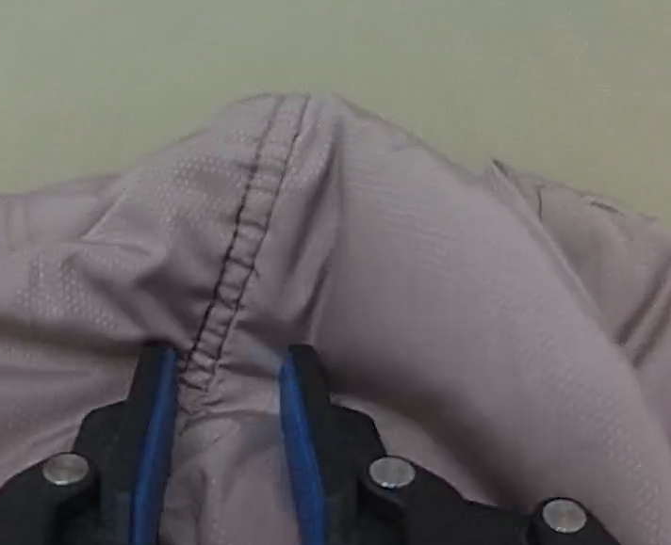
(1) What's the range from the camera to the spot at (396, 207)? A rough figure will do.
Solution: about 13 centimeters
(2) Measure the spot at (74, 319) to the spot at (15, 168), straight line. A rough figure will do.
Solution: about 15 centimeters
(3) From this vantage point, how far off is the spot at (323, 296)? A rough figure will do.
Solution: about 13 centimeters
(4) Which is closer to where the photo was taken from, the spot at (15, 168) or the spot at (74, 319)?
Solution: the spot at (74, 319)
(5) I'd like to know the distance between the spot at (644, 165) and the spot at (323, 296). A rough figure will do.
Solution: about 17 centimeters
